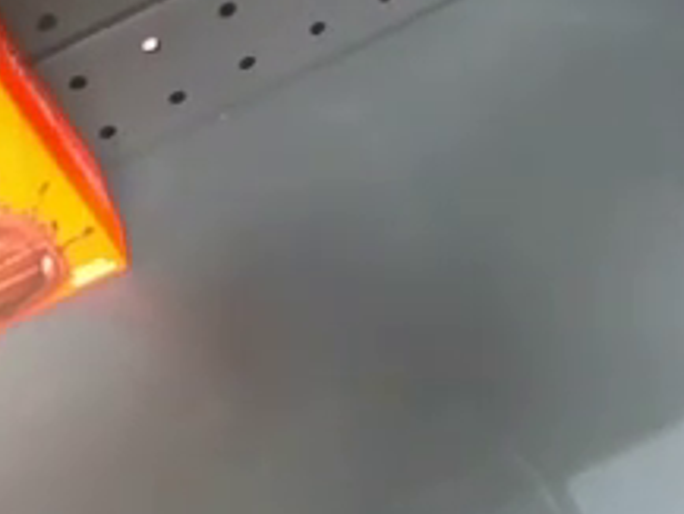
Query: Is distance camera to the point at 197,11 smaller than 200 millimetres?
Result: No.
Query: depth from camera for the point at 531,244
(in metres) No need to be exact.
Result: Close to 0.30 metres.
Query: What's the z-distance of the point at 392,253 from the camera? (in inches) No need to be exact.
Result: It's about 12 inches away.
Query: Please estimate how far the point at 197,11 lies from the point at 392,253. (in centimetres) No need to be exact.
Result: That's roughly 9 centimetres.
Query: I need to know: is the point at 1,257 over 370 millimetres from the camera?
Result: No.
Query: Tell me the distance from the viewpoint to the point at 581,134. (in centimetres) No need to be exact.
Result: 31 centimetres from the camera.
